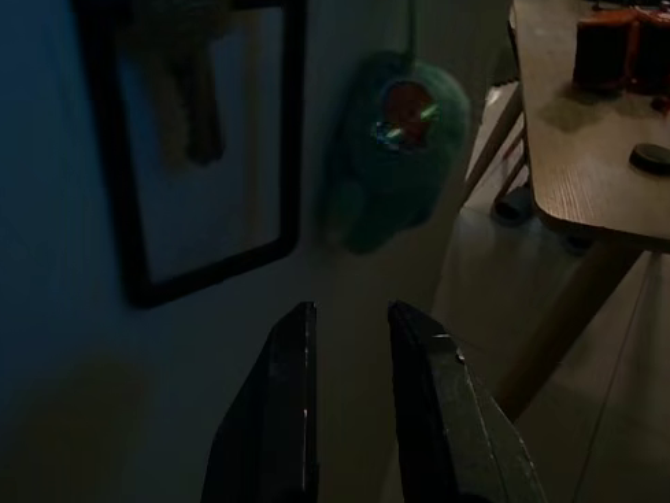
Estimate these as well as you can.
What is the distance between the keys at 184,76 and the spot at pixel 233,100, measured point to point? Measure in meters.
~0.022 m
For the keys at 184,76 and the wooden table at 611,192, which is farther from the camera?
The more distant is the wooden table.
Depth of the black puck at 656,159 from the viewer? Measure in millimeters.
I'd estimate 583 mm.
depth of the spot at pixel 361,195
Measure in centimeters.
Close to 25.7 cm.
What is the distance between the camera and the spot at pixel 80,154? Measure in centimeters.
It's about 13.4 cm away.
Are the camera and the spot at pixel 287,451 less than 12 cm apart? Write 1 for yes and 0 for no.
1
